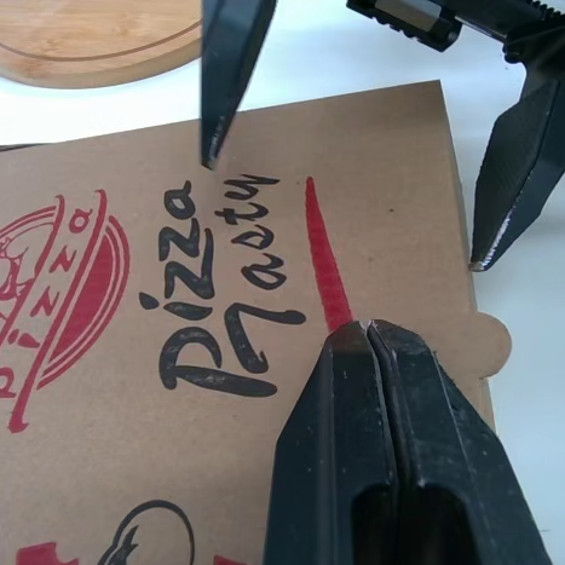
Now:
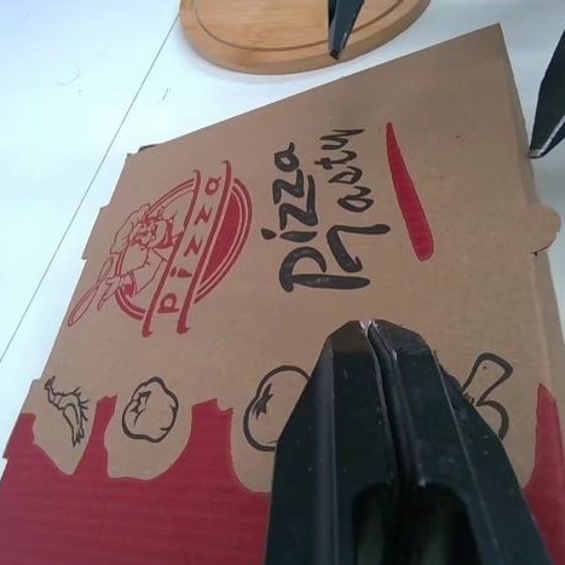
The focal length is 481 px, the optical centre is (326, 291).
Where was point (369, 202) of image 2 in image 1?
[281, 278]
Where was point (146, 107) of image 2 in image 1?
[7, 92]
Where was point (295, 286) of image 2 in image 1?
[180, 382]
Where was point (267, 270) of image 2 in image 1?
[144, 353]
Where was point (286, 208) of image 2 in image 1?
[174, 269]
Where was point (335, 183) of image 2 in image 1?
[240, 245]
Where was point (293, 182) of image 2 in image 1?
[186, 234]
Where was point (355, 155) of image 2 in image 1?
[266, 211]
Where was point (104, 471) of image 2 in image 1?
out of view
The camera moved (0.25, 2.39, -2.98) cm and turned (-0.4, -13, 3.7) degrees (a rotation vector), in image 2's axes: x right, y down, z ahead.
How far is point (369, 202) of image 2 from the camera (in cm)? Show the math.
In image 1: (281, 278)
Lens distortion: small
Without the rotation = (281, 278) rotated by (0.4, 13, -3.7) degrees = (390, 274)
Disparity in y = 274 - 202 = 72 px
Pixels from centre = 274 - 291 = -17 px
Depth = (focal length * move down - pixels from centre * move ahead) / disparity = (481 * 2.39 - (-17) * (-2.98)) / 72 = (1149.59 - 50.66) / 72 = 1098.93 / 72 = 15.3 cm
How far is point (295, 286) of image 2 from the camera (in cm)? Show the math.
In image 1: (180, 382)
Lens distortion: small
Without the rotation = (180, 382) rotated by (0.4, 13, -3.7) degrees = (299, 380)
Disparity in y = 380 - 286 = 94 px
Pixels from centre = 380 - 291 = 89 px
Depth = (focal length * move down - pixels from centre * move ahead) / disparity = (481 * 2.39 - 89 * (-2.98)) / 94 = (1149.59 - (-265.22)) / 94 = 1414.81 / 94 = 15.1 cm
